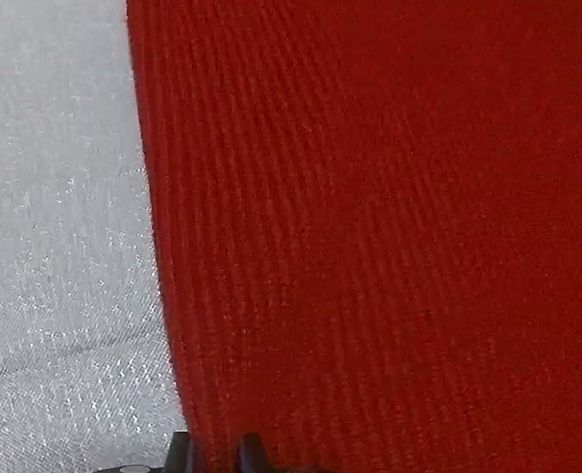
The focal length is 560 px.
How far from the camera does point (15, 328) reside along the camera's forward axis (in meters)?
0.173

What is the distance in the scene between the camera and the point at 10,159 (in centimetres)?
20.0

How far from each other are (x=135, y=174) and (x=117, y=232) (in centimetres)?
2.5

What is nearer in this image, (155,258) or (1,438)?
(1,438)

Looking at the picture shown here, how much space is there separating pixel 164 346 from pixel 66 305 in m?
0.038

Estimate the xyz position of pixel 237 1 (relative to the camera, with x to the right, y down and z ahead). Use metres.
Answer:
(-0.021, -0.105, 0.231)

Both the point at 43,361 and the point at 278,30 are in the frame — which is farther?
the point at 278,30

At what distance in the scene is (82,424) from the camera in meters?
0.165

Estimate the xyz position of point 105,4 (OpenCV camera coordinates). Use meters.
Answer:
(-0.085, -0.115, 0.242)

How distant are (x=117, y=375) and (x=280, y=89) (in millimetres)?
123

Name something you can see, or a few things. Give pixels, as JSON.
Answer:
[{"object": "red sweater", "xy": [422, 149]}]

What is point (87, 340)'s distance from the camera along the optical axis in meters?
0.177

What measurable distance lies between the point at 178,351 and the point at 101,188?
7.1cm

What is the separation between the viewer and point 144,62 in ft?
0.730

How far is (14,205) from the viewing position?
0.192 metres

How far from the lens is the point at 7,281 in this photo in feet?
0.589

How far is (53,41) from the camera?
0.228 m

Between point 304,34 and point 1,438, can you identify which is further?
point 304,34
